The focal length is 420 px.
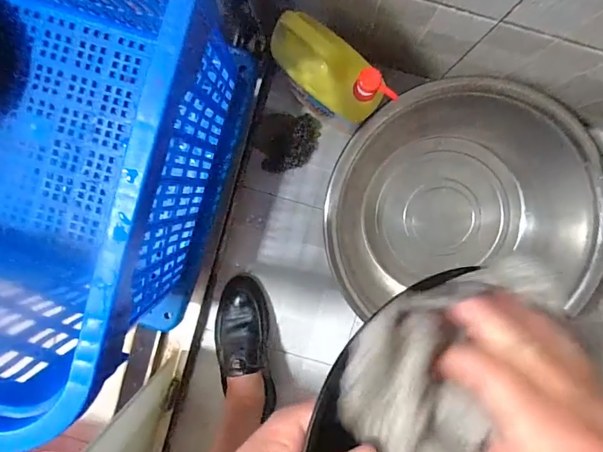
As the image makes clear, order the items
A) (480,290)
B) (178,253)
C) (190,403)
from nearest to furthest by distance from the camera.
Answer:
(480,290)
(178,253)
(190,403)

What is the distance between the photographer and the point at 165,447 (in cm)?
84.0

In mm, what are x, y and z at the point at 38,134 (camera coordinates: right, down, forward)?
(-392, -137, 640)

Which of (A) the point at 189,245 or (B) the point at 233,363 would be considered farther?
(B) the point at 233,363

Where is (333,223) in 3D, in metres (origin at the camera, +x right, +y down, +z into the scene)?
(0.053, -0.004, 0.693)

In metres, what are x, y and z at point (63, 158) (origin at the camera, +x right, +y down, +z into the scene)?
(-0.360, -0.102, 0.648)

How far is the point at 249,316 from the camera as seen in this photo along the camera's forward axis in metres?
0.795

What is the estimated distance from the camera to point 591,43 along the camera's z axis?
1.619 feet

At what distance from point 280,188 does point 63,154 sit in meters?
0.362

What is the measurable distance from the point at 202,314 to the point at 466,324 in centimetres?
67.3

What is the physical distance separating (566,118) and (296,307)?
22.79 inches

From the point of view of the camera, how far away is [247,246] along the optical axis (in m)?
0.831

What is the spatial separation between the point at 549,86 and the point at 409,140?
245 millimetres

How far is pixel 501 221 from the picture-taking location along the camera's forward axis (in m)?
0.809

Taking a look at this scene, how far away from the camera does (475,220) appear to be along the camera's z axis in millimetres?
815

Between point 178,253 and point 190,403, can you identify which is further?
point 190,403

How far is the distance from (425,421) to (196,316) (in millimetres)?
678

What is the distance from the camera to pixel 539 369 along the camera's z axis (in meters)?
0.218

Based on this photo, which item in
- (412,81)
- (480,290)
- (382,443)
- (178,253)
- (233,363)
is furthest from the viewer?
(233,363)

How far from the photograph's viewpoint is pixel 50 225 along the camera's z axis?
658mm

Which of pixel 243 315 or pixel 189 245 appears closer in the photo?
pixel 189 245

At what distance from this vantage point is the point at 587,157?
66.7 centimetres

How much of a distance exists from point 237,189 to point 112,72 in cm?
28.2
